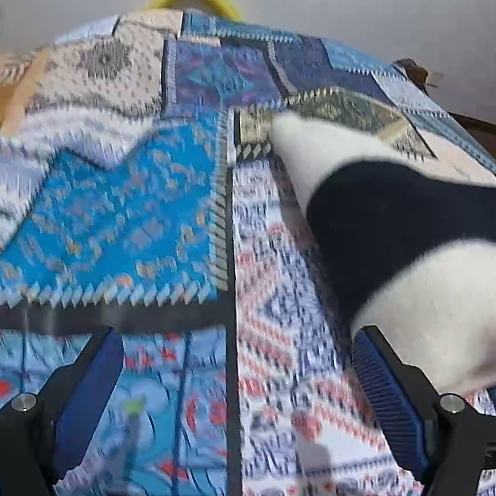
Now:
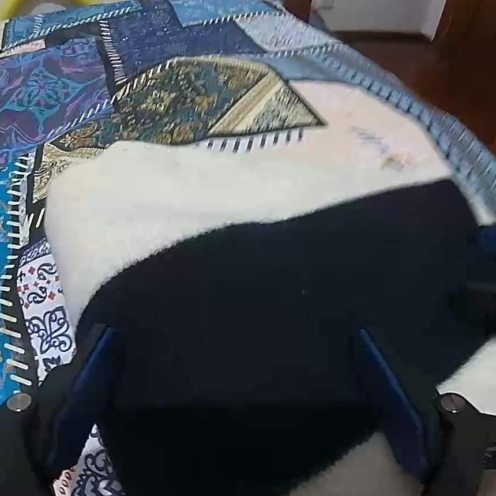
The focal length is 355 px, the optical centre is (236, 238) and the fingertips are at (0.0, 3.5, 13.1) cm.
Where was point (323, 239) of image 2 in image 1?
[444, 194]
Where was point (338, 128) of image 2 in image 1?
[444, 163]
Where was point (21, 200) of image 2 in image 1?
[228, 135]
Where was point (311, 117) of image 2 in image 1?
[428, 151]
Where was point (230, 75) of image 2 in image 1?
[378, 110]
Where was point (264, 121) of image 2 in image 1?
[401, 144]
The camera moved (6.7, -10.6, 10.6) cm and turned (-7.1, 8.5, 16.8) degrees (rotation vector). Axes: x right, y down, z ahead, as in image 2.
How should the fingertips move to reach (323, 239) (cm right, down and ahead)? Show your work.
Match in image 1: (444, 194)
Lens distortion: too large to triangulate
Estimated depth ≈ 15.0 cm
Right of the camera = (x − centre x) × depth ÷ focal length = (323 − 236) × 15.0 ÷ 355 = 3.7 cm
Down from the camera = (y − centre y) × depth ÷ focal length = (239 − 238) × 15.0 ÷ 355 = 0.0 cm
From the fingertips = (right, down, depth) − fingertips = (3.7, 0.0, 15.0) − (0.0, 3.5, 13.1) = (3.7, -3.5, 1.9) cm
Between the fingers? no
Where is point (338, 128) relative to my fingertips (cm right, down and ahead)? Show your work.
Match in image 1: (444, 163)
Lens distortion: too large to triangulate
Estimated depth ≈ 26.7 cm
Right of the camera ≈ 8.2 cm
Down from the camera ≈ -8.8 cm
From the fingertips = (right, down, depth) − fingertips = (8.2, -8.8, 26.7) − (0.0, 3.5, 13.1) = (8.2, -12.3, 13.6) cm
Between the fingers? no
